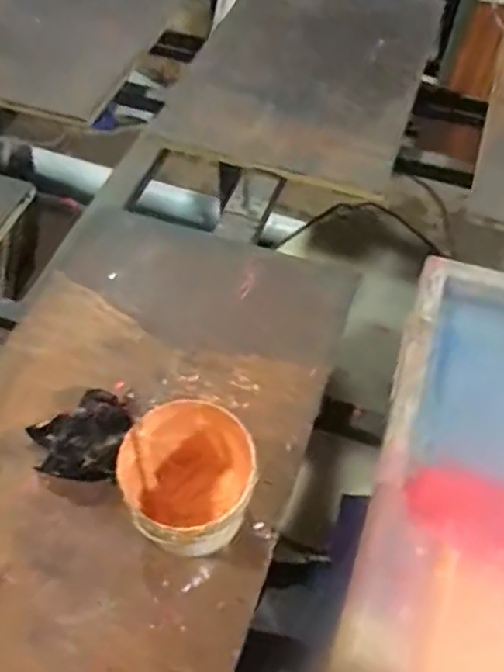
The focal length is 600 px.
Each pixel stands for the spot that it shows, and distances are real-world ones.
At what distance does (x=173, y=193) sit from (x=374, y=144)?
41.65 inches

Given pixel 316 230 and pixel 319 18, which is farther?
pixel 316 230

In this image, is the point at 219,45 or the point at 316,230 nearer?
the point at 219,45

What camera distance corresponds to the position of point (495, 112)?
1058mm

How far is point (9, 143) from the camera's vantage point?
7.274ft

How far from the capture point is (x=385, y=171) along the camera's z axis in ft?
3.475

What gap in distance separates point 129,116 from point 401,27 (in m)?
1.774

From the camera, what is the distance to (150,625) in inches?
23.03

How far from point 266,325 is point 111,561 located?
0.391m

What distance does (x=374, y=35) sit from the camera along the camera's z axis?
115.7 centimetres

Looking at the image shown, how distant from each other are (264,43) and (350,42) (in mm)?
164

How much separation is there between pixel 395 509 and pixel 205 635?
0.734ft

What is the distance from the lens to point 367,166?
1.073 metres

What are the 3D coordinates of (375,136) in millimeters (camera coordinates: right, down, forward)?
(222, -357, 1092)

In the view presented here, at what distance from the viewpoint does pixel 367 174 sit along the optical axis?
1.065 m

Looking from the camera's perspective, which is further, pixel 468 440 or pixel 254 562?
pixel 468 440

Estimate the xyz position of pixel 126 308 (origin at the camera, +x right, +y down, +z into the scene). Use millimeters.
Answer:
(-178, -39, 852)

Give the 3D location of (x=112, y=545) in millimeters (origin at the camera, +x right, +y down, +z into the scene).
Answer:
(-146, 218, 624)

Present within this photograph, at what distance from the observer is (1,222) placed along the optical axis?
92.3 cm

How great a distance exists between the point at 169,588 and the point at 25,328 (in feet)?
1.230

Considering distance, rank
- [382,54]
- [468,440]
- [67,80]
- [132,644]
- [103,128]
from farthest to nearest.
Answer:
1. [103,128]
2. [67,80]
3. [382,54]
4. [468,440]
5. [132,644]

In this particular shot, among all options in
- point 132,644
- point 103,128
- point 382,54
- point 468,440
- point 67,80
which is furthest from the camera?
point 103,128

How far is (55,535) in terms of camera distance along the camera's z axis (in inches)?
24.49
